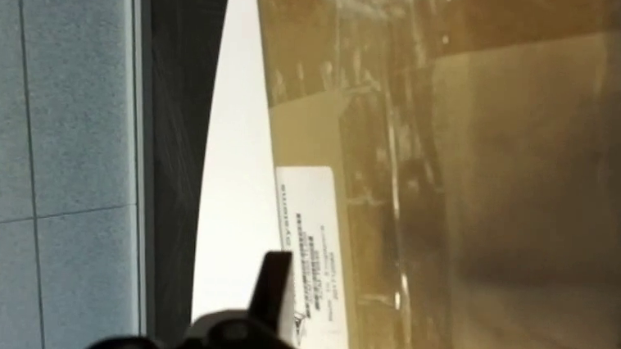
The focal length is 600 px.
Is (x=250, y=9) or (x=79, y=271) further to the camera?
(x=79, y=271)

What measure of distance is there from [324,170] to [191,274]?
7.016 feet

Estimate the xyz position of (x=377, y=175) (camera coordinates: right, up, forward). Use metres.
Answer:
(0.021, 0.000, 0.185)

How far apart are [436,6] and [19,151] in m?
2.299

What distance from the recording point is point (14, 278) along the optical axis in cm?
227.4

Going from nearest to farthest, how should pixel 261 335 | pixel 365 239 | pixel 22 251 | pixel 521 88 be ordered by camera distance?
pixel 261 335 → pixel 521 88 → pixel 365 239 → pixel 22 251

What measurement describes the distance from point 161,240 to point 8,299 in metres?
0.587

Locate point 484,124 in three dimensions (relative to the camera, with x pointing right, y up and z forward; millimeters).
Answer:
(43, 12, 148)

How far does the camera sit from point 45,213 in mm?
2295

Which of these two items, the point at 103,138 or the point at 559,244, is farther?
the point at 103,138

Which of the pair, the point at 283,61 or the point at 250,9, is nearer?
the point at 283,61

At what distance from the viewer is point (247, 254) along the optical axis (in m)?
0.376

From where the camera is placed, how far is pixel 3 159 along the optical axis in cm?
216.6

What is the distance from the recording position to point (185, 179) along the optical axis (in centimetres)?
221.4

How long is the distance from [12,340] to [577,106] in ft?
8.454

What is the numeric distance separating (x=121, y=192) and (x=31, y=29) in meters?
0.685

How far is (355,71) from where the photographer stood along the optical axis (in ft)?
0.624

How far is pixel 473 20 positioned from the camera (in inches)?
5.79

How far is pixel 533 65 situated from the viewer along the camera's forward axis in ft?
0.469

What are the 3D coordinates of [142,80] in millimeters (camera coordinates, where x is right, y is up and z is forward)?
(-650, 361, 2385)

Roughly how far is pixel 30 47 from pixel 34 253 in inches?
29.68

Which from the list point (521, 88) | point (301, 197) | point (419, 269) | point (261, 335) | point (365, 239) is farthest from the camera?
point (301, 197)

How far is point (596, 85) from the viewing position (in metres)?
0.139
